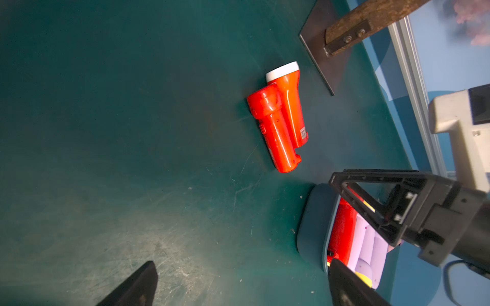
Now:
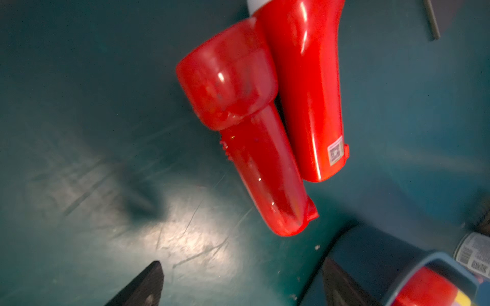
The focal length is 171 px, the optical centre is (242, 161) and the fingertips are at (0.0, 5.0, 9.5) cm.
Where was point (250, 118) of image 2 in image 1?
[274, 113]
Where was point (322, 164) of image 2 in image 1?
[299, 138]
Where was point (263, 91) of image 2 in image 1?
[278, 105]
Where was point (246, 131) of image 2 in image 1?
[273, 117]
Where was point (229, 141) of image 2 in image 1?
[265, 123]
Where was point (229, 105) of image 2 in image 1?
[267, 108]
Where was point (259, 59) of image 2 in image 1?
[277, 94]
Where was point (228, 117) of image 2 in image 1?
[266, 112]
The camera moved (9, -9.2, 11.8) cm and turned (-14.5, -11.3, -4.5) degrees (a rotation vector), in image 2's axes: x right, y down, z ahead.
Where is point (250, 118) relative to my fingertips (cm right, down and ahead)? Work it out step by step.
Same point in image 1: (274, 113)
Lens distortion: small
With the camera's turn undone = (274, 113) rotated by (14.5, 11.3, 4.5) degrees = (323, 61)
Disparity in x = 323 - 250 = 73 px
Pixels from centre = 323 - 242 = 81 px
Depth = (focal length * move right - pixels from centre * move ahead) / disparity = (171 * 9 - 81 * 11.8) / 73 = (1539 - 955.8) / 73 = 583.2 / 73 = 8.0 cm
Right of the camera = (x - centre x) * depth / focal length = (250 - 242) * 8.0 / 171 = 0.4 cm
Down from the camera = (y - centre y) * depth / focal length = (118 - 161) * 8.0 / 171 = -2.0 cm
From the fingertips = (right, down, depth) - fingertips = (0.4, -2.0, 8.0) - (0.0, 5.0, 9.5) = (0.4, -7.0, -1.5) cm
Between the fingers? no
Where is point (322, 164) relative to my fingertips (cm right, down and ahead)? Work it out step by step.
Same point in image 1: (299, 138)
Lens distortion: small, but non-square pixels can throw off triangulation
Depth by eye ≈ 11.5 cm
Right of the camera = (x - centre x) * depth / focal length = (322 - 242) * 11.5 / 171 = 5.4 cm
Down from the camera = (y - centre y) * depth / focal length = (164 - 161) * 11.5 / 171 = 0.2 cm
From the fingertips = (right, down, depth) - fingertips = (5.4, 0.2, 11.5) - (0.0, 5.0, 9.5) = (5.4, -4.8, 2.0) cm
Between the fingers? no
